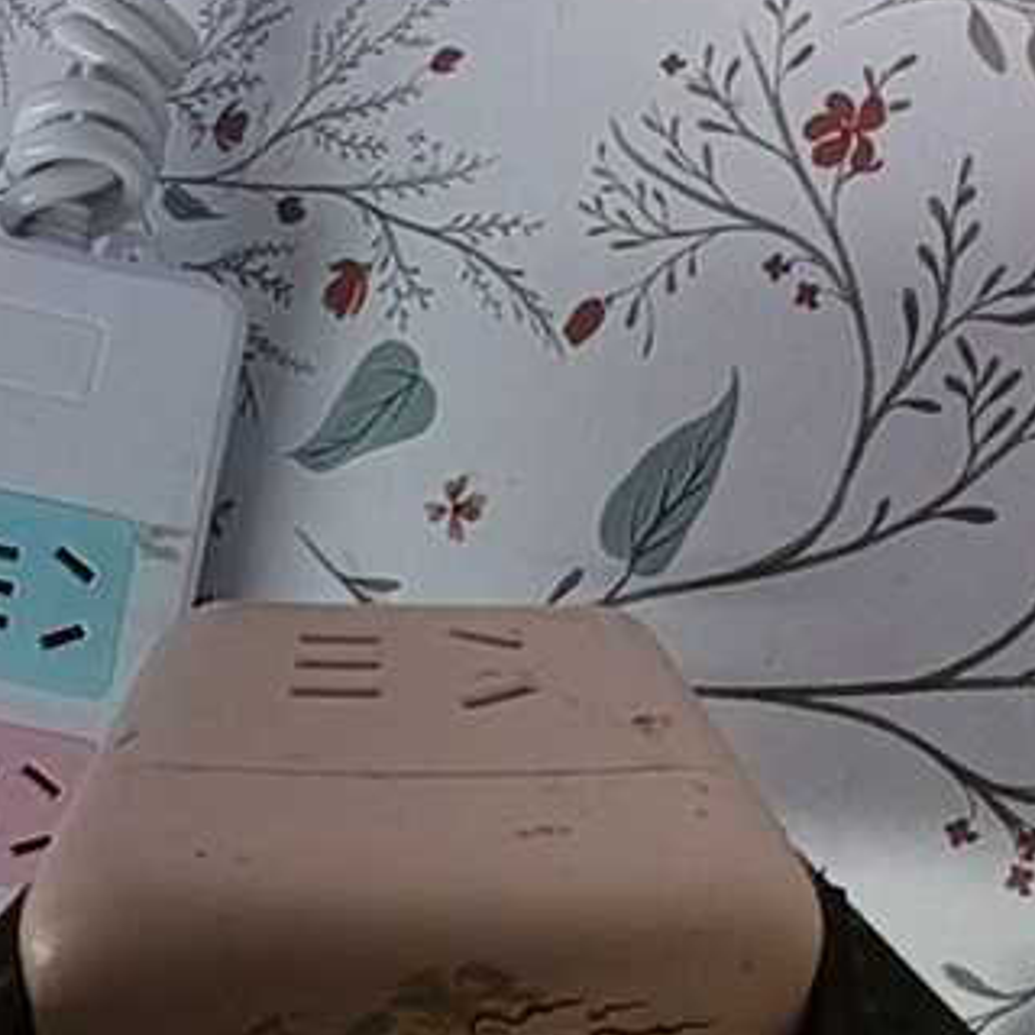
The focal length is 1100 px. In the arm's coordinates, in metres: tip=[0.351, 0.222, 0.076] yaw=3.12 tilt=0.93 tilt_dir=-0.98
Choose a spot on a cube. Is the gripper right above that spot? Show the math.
Cube: pixel (415, 884)
Where the gripper would land: (711, 819)
Offset right in the image ≈ 0.020 m (as if seen from straight overhead; perspective puts the point's pixel left of the landing spot)
Offset up in the image ≈ 0.010 m (as if seen from straight overhead; perspective puts the point's pixel below the landing spot)
Image right, in the arm's axes = (cos(yaw), sin(yaw)) = (cos(3.12), sin(3.12)) = (-1.000, 0.022)
Image up, in the arm's axes = (-sin(yaw), cos(yaw)) = (-0.022, -1.000)
Move = offset right × image right + offset up × image up = 0.020 × (-1.000, 0.022) + 0.010 × (-0.022, -1.000) = (-0.020, -0.010) m
Goal = tip + move = (0.351, 0.222) + (-0.020, -0.010) = (0.331, 0.212) m
Distance to move = √((-0.020)² + (-0.010)²) = 0.022 m
Lined up (within 0.02 m)? 0.022 ≥ 0.02, so no
